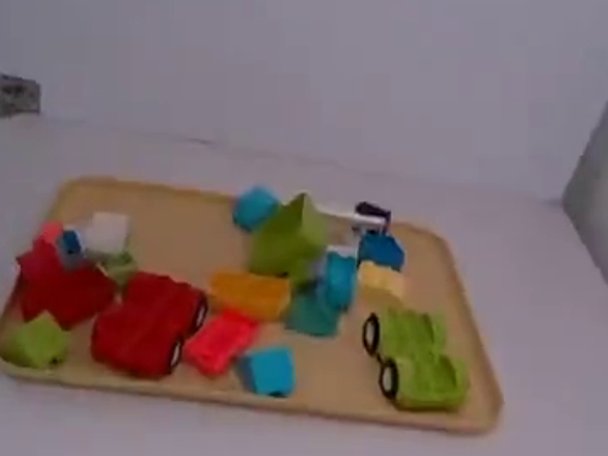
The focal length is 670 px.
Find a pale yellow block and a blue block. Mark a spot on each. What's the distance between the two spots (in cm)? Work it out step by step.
Pale yellow block: pixel (378, 282), depth ≈ 57.8 cm
Blue block: pixel (257, 205), depth ≈ 62.8 cm
Offset in the image plane ≈ 12.7 cm
Depth offset = 62.8 - 57.8 = 5.0 cm
Distance = √(offset in the image plane² + depth offset²) = √(12.7² + 5.0²) = 13.6 cm
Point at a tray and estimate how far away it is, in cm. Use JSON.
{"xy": [183, 236], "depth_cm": 61.5}
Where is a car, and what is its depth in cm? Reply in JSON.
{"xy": [139, 335], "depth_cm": 47.2}
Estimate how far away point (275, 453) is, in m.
0.445
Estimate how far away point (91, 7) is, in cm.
69.7
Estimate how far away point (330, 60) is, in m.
0.718
